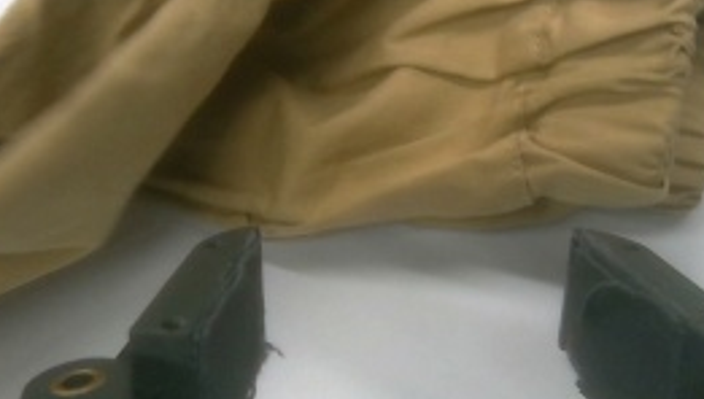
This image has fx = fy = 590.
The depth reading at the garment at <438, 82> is 17 cm.
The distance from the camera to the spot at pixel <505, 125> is 16 cm.
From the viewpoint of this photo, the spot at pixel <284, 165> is 19 cm away.
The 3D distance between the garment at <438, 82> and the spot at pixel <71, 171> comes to 11 cm.
